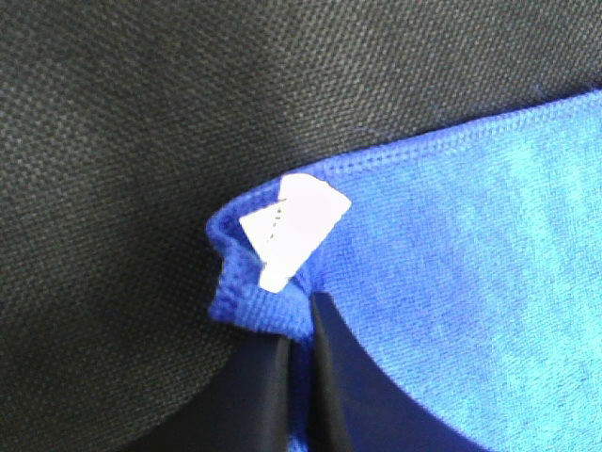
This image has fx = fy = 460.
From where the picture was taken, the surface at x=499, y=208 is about 14 cm away.
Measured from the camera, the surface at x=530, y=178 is 14 cm away.
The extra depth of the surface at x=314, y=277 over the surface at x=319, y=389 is 4 cm.
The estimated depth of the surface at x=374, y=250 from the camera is 13 cm.
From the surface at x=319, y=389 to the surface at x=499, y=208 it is 9 cm.
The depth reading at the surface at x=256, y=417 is 7 cm.
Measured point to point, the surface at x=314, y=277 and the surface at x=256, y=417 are 6 cm apart.
